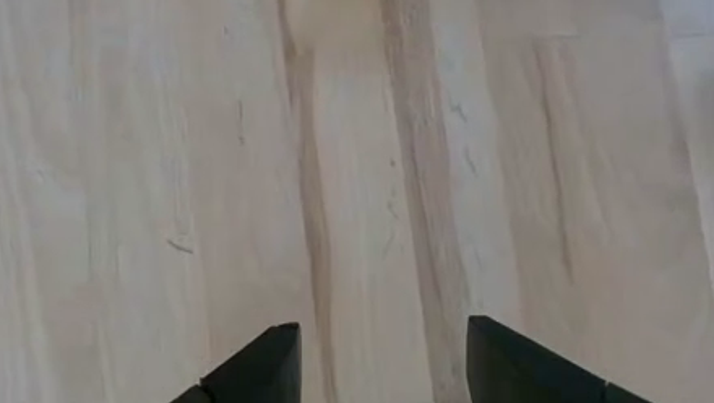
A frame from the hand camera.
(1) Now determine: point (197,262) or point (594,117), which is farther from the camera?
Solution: Point (594,117).
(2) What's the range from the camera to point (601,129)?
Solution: ~0.26 m.
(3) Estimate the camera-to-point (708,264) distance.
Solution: ~0.25 m.
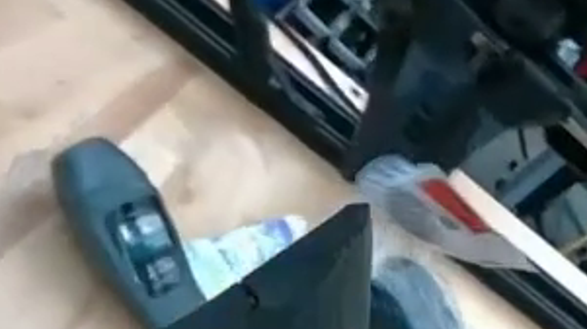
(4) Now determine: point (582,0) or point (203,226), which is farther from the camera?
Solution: Point (203,226).
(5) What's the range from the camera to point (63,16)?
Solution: ~0.49 m.
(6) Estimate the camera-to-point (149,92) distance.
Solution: ~0.49 m.
